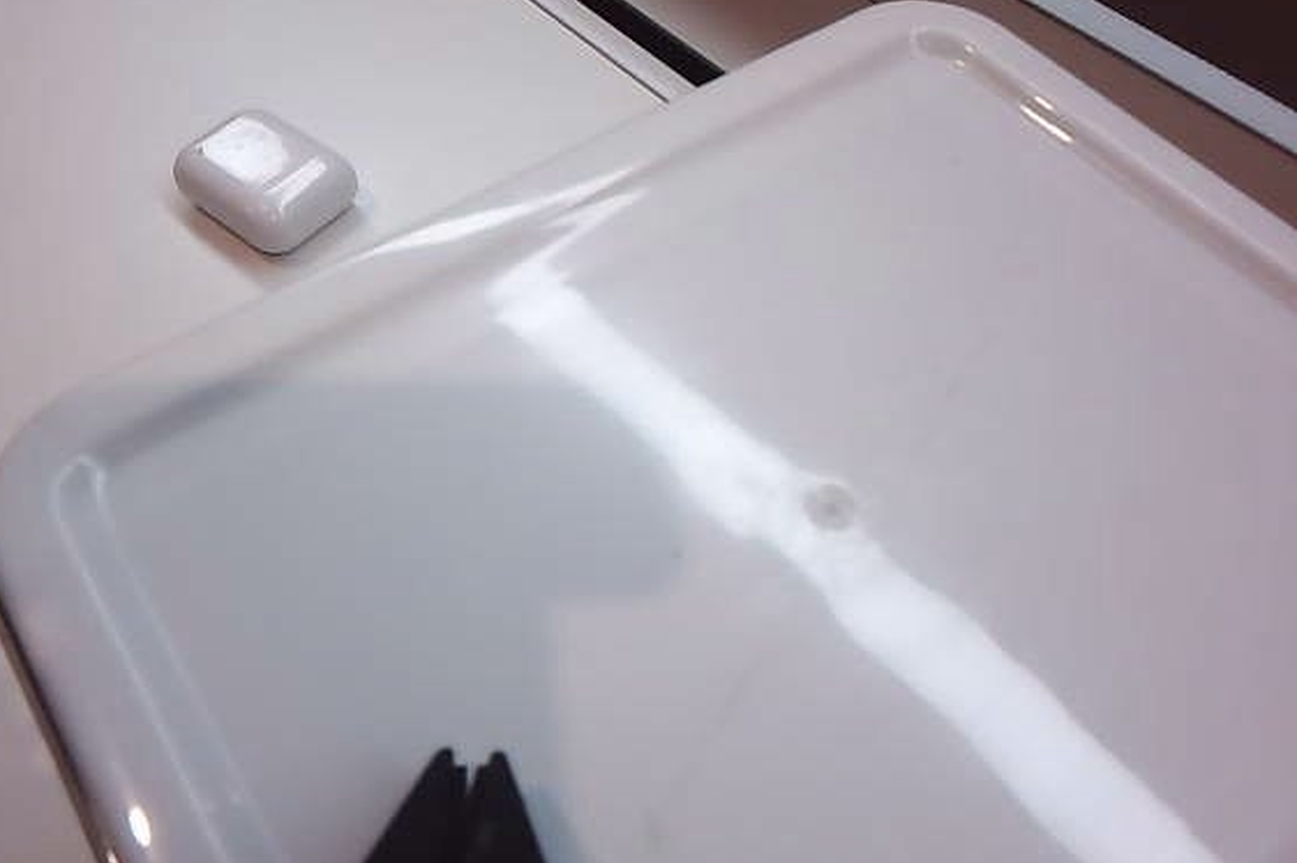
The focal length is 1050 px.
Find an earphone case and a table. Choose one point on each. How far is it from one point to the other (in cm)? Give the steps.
Earphone case: at (266, 178), depth ≈ 34.7 cm
Table: at (8, 298), depth ≈ 34.4 cm
Offset across the image ≈ 9.2 cm
Depth offset = 34.7 - 34.4 = 0.3 cm
Total distance = sqrt(offset across the image^2 + depth offset^2) = sqrt(9.2^2 + 0.3^2) = 9.2 cm
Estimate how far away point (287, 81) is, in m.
0.404
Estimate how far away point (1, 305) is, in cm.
34.2
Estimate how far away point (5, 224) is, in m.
0.362
